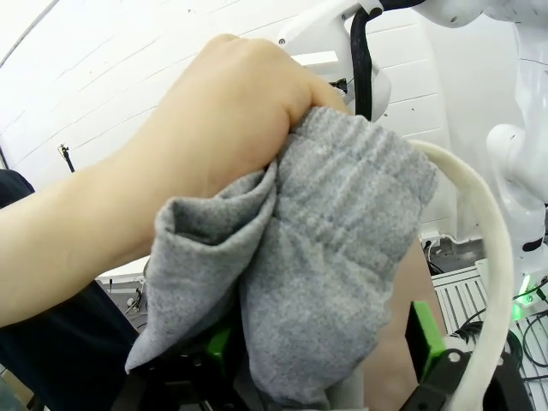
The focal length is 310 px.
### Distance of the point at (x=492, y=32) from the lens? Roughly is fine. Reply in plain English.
The camera is 1.2 m from the point at (x=492, y=32).

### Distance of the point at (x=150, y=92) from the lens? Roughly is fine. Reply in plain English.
The camera is 1.8 m from the point at (x=150, y=92).

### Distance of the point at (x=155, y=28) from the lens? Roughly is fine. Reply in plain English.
The camera is 1.6 m from the point at (x=155, y=28).

